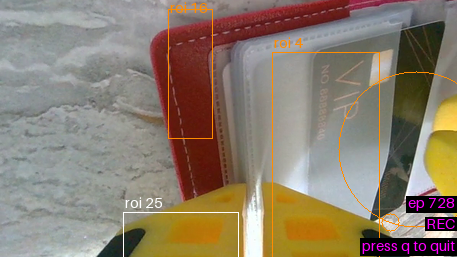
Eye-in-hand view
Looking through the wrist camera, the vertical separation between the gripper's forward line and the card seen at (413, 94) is 2cm up.
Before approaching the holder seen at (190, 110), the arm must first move 2cm to the left and 3cm up.
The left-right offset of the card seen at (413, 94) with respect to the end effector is 6cm to the right.
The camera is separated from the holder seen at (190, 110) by 8cm.
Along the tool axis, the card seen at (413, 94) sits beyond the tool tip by 3cm.
